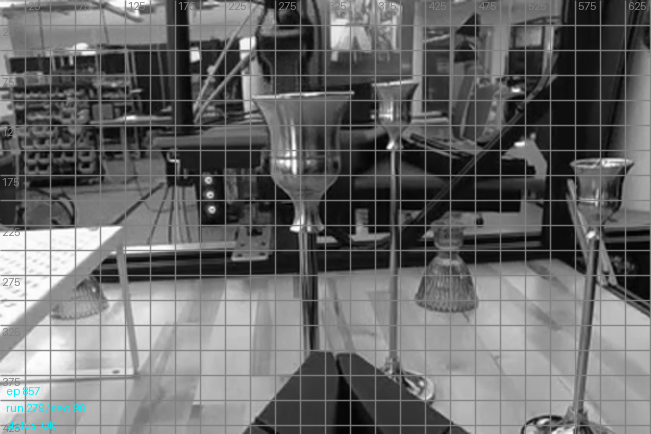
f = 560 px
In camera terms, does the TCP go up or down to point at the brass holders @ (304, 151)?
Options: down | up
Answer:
up
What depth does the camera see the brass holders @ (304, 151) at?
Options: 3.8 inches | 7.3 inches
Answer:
7.3 inches
